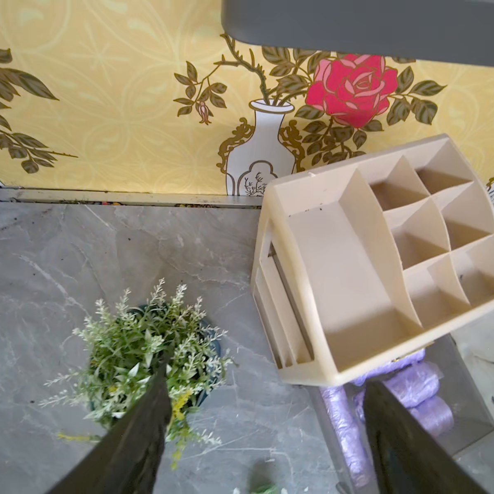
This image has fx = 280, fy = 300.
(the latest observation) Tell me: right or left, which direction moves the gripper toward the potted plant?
left
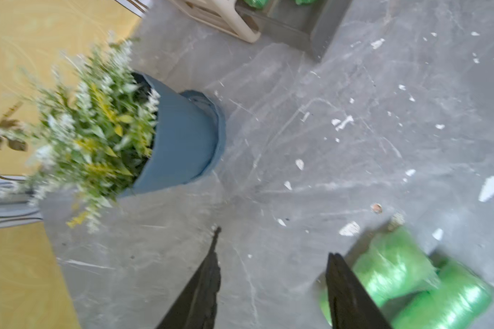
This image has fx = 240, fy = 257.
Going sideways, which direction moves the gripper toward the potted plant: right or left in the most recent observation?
left
